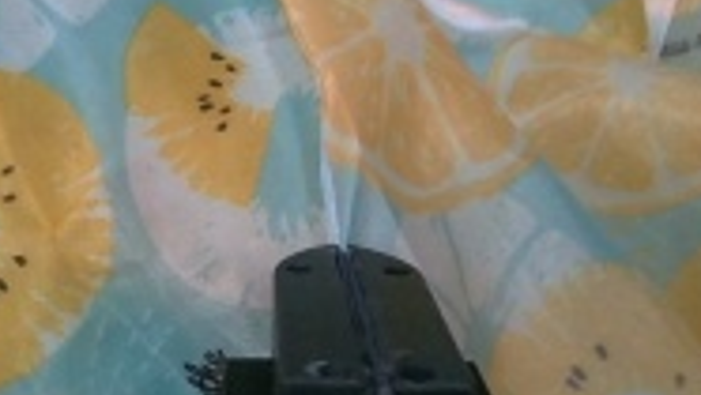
What is the distance between the camera and the spot at column 601, row 148, in cm? Depth: 15.4 cm.
Range to the spot at column 563, row 378, in cm? Approximately 12.0 cm.
Where along the depth axis is the spot at column 284, row 317, counting from the camera, in cm? It's 8.8 cm away.
